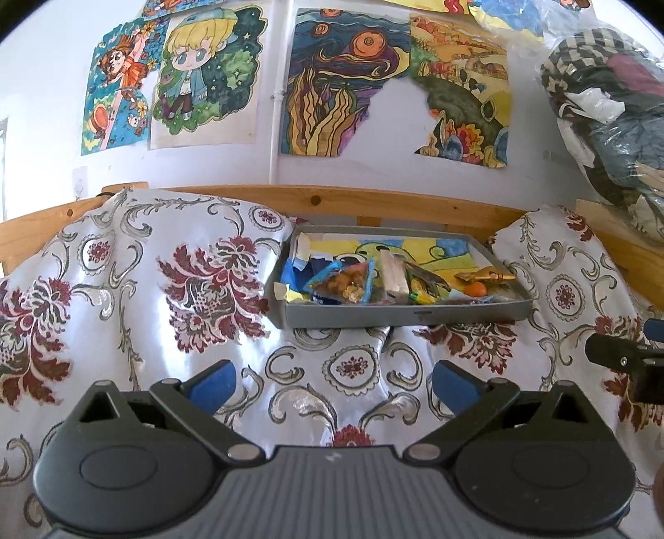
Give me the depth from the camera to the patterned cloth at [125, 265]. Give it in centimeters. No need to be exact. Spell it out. Thirty centimetres
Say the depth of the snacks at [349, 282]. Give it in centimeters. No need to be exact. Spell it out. Forty-one centimetres
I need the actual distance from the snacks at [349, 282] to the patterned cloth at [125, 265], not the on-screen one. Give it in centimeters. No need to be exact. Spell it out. Twenty-nine centimetres
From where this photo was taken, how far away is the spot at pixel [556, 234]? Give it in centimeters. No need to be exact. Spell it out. Forty-four centimetres
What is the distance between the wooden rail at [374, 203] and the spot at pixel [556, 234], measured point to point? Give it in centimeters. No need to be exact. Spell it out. Thirty-six centimetres
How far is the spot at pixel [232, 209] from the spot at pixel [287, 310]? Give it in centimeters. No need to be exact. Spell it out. Twenty-one centimetres
